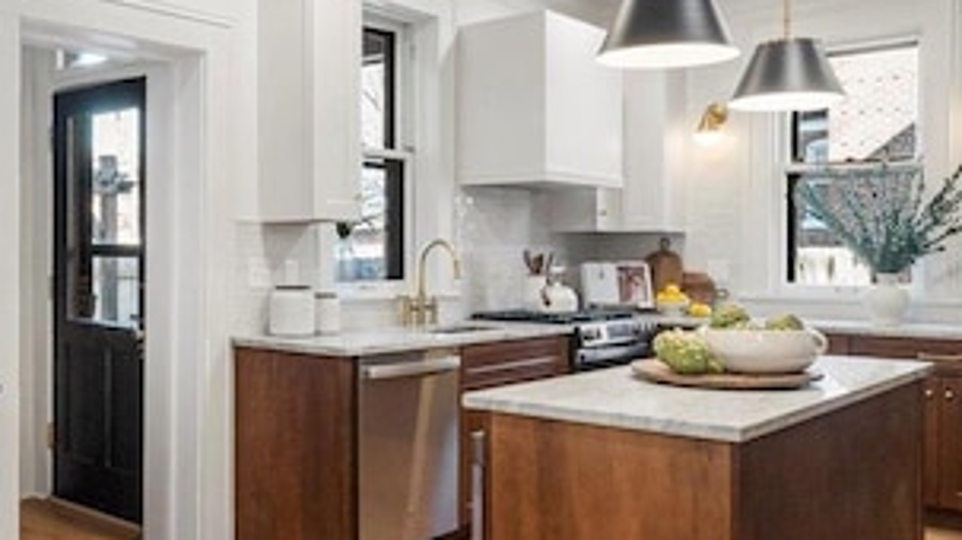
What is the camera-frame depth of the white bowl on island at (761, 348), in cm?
260.5
